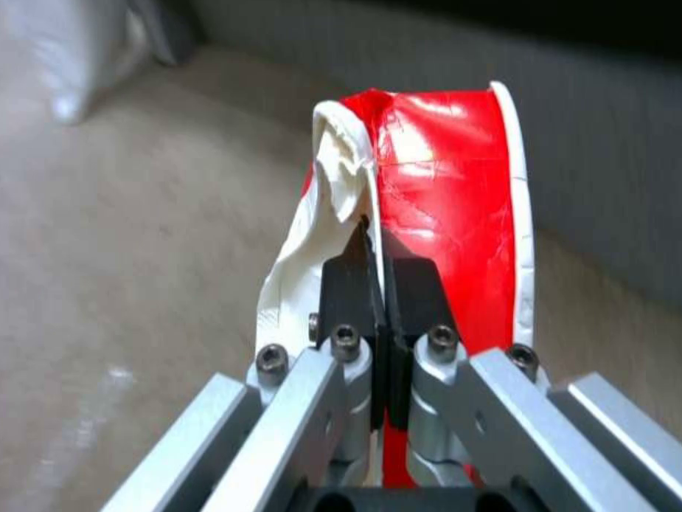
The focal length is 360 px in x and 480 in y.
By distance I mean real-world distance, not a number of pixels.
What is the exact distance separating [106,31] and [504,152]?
2.668 ft

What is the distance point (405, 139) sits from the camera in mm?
154

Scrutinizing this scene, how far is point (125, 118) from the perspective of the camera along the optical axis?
68.9 centimetres

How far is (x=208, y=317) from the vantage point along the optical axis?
425mm

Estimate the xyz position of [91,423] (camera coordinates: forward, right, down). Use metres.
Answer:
(0.385, -0.265, 0.134)

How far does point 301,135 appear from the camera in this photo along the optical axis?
1.877 ft

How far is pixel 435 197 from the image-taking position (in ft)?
0.481

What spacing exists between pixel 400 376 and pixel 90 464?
403mm

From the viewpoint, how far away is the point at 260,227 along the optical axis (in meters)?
0.486

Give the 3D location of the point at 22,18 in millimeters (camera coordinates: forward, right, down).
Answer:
(636, -556, -311)

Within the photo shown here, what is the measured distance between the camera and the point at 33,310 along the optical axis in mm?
486

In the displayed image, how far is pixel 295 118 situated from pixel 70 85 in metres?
0.459

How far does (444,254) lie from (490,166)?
0.036 m

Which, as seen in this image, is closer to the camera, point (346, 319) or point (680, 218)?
point (346, 319)

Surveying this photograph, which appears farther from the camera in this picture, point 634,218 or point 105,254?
point 105,254

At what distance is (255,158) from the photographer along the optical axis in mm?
563

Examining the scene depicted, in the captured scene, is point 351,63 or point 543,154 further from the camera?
point 351,63
